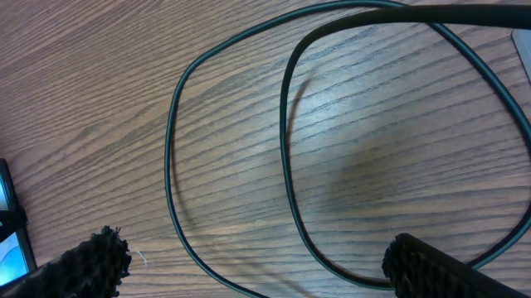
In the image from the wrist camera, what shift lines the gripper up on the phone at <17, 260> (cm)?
27.6 cm to the left, 16.8 cm down

